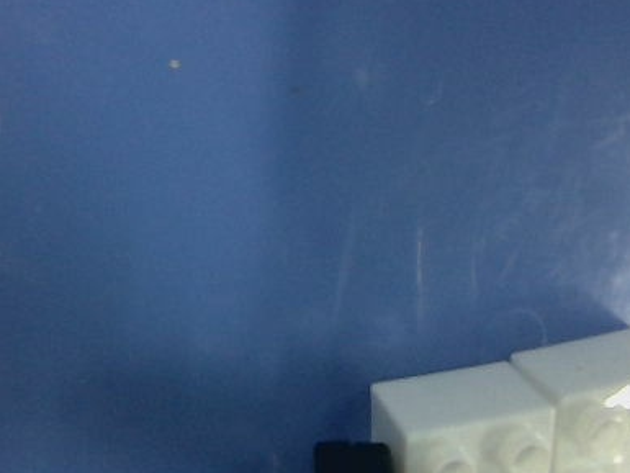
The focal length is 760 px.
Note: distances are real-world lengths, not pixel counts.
What's the as-the-crow-flies distance from point 496,207 to point 431,251? -> around 0.6 inches
What's the as-the-crow-flies distance from point 292,33 to point 508,10? -> around 1.7 inches
What's the as-the-crow-flies distance from point 30,395 to point 607,465? -> around 4.5 inches
